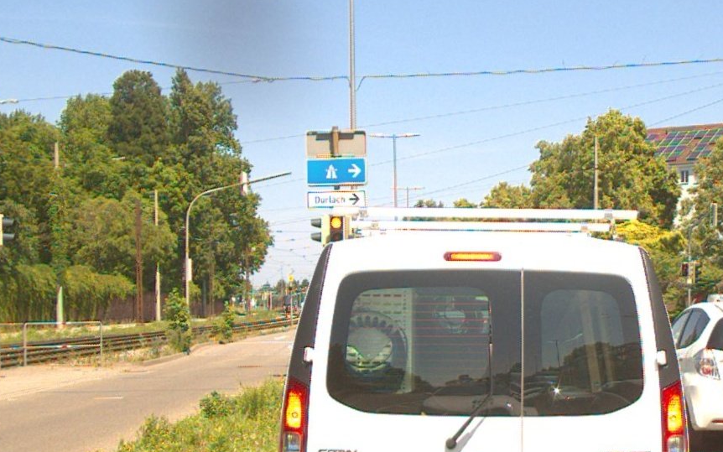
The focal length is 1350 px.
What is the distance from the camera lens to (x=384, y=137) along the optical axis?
61578mm

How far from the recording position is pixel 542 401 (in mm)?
5202

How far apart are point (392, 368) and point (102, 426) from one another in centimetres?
1232

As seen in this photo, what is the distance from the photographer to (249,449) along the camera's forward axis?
11337mm

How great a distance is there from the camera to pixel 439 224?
6378mm

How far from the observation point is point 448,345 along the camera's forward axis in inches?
275

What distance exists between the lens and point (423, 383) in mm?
6618

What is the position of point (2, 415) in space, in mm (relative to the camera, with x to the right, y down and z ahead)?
(-5103, 2600, 19814)

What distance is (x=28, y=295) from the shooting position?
7517 cm

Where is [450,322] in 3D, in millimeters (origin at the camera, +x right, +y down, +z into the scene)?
(465, 480, 7035)

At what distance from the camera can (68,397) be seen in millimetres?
23667

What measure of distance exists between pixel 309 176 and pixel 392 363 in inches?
859

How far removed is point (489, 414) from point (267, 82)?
2576cm

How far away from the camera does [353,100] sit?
29675 mm

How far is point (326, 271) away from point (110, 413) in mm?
15072

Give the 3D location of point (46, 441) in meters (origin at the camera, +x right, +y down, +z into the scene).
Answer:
(-3.54, 2.32, 15.55)
